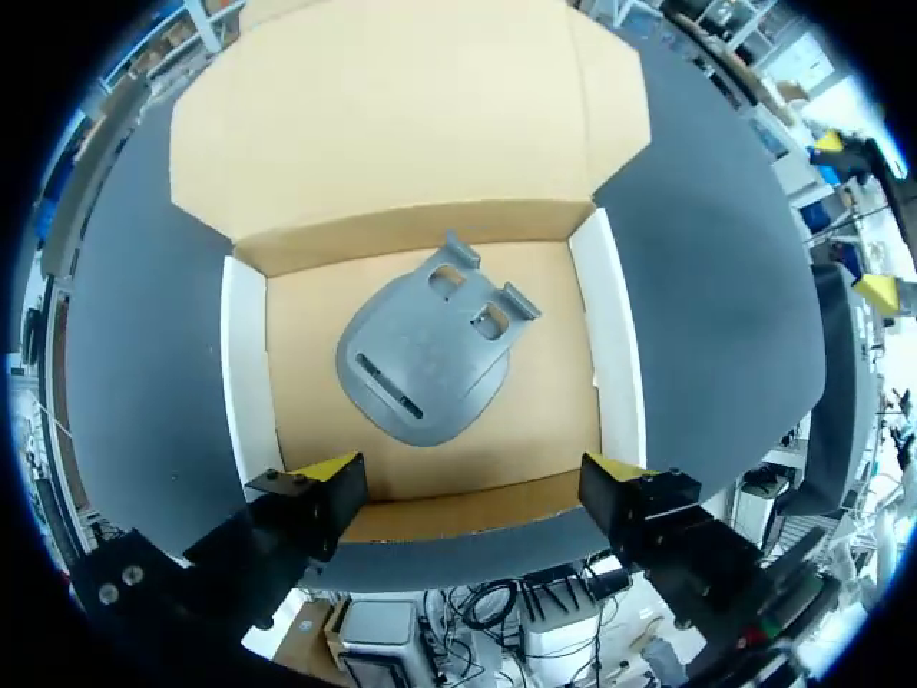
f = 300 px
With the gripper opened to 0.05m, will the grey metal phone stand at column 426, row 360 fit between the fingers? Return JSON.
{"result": false}

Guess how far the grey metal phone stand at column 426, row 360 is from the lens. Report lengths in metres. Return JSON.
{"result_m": 0.152}

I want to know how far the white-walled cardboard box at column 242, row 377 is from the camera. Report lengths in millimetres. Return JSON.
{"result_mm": 125}

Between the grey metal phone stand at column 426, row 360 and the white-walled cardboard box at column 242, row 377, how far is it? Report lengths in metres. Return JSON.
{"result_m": 0.102}

